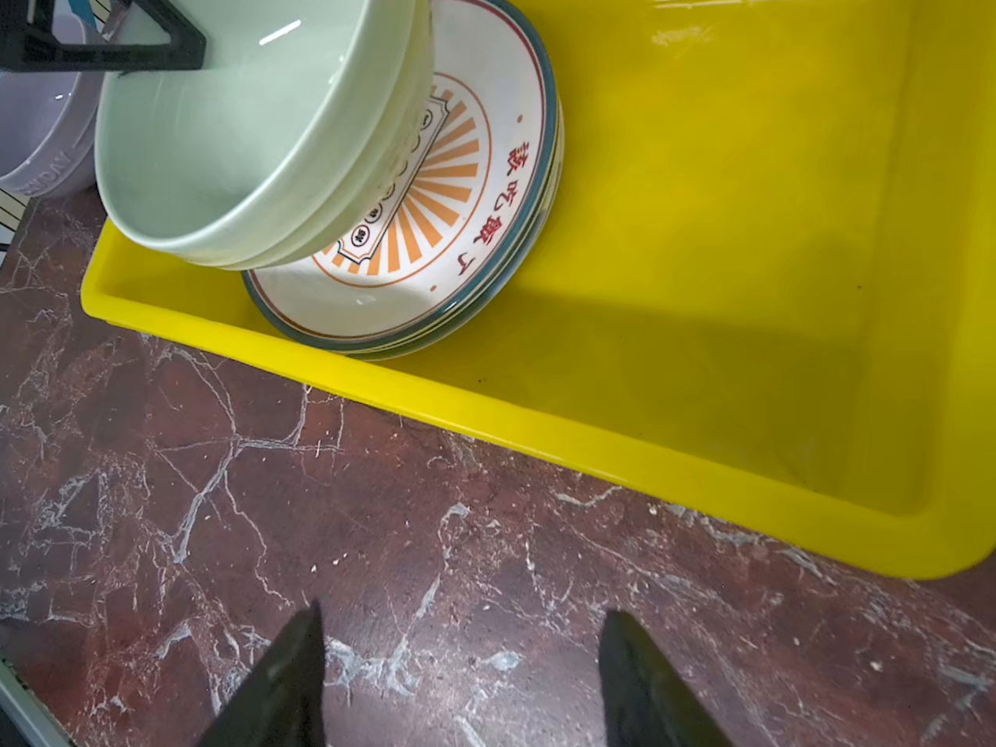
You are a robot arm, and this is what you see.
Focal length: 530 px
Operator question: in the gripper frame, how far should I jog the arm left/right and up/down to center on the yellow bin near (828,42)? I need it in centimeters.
Move the gripper 17.0cm right and 8.9cm up.

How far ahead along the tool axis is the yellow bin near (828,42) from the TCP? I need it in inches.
8.0in or so.

